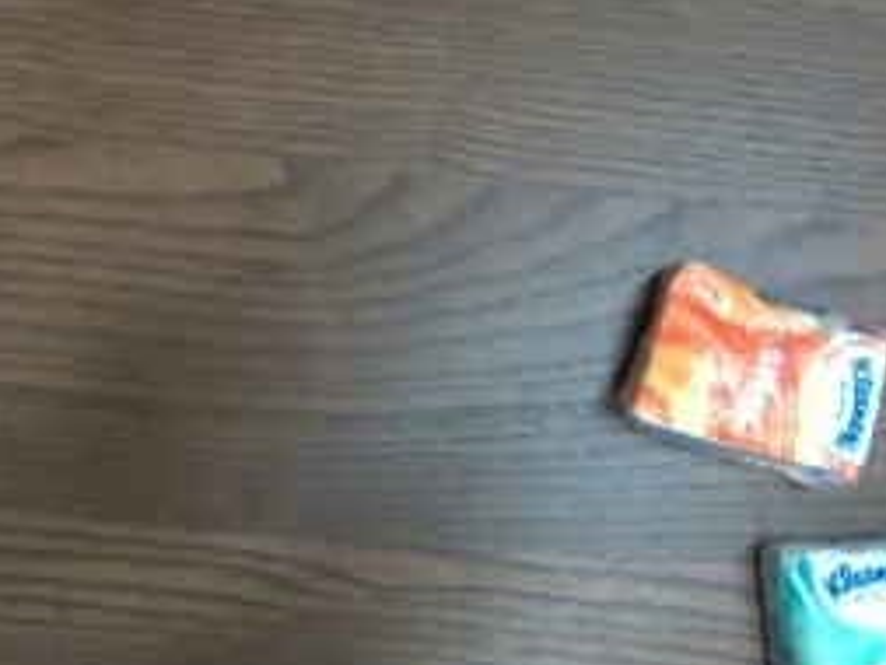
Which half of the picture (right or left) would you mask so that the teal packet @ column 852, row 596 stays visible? left
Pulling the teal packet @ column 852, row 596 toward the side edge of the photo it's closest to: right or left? right
